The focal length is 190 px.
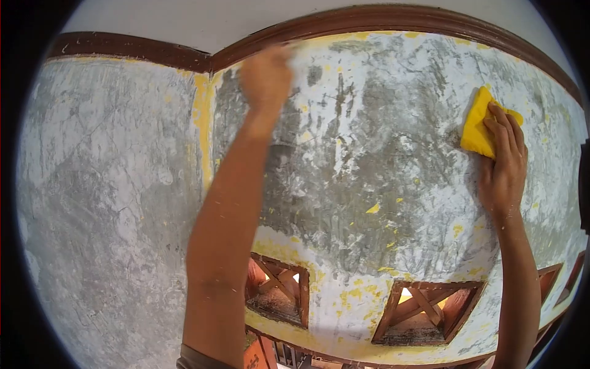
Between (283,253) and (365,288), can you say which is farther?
(283,253)

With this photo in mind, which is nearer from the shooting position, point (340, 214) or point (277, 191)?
point (340, 214)

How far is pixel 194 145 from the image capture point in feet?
1.153

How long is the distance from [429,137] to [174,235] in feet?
1.579

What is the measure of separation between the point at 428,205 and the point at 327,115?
0.200 m

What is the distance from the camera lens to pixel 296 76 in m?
0.273

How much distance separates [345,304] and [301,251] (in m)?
0.141

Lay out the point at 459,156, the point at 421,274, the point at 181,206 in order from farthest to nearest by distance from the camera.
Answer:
1. the point at 181,206
2. the point at 421,274
3. the point at 459,156

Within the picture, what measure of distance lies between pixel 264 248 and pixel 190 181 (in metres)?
0.212

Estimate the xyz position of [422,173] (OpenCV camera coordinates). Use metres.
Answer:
(0.162, -0.017, 0.227)

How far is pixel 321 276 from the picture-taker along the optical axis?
0.317m

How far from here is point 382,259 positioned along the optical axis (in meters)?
0.266

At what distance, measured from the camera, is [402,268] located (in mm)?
255

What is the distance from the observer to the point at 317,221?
0.992 ft

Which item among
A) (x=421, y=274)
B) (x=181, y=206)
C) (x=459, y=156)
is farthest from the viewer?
(x=181, y=206)

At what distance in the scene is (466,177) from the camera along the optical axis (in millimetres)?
197

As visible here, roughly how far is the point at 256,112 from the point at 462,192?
0.312m

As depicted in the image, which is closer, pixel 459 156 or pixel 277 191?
pixel 459 156

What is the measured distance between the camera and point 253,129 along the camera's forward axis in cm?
23.4

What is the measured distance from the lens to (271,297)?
45.6 cm

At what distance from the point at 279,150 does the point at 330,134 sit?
0.091 metres

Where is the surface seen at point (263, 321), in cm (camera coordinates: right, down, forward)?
(-11.9, 37.9, 42.2)

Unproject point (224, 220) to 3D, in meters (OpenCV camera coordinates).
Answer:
(-0.092, 0.039, 0.199)
